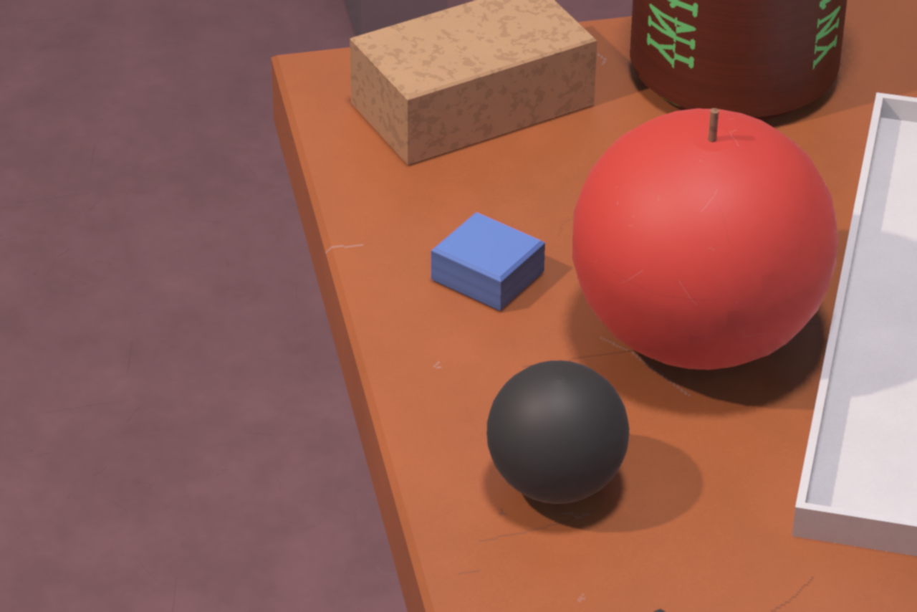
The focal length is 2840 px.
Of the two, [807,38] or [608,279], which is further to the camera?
[807,38]

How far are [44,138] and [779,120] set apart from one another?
165.2cm

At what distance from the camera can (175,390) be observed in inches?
89.00

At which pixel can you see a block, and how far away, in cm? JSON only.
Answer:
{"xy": [488, 261], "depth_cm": 86.1}

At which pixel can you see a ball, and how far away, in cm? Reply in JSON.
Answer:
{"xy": [557, 431], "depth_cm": 77.2}

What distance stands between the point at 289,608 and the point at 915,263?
49.10 inches

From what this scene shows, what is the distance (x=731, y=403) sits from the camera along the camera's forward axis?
832mm

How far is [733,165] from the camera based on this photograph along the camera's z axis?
2.638 ft

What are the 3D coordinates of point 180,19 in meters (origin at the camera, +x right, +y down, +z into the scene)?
(-0.262, -0.269, 2.671)

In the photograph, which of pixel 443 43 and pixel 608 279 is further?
pixel 443 43

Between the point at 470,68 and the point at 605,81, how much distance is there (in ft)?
0.205

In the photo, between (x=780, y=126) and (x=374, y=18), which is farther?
(x=374, y=18)

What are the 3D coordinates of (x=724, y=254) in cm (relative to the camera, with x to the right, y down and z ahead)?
(7.5, -1.4, 79.6)

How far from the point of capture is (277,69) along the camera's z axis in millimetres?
964

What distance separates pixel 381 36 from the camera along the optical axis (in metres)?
0.930

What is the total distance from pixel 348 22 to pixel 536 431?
1924 mm

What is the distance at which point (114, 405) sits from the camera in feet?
7.369

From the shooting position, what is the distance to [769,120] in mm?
942

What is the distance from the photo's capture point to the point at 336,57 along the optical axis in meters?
0.968
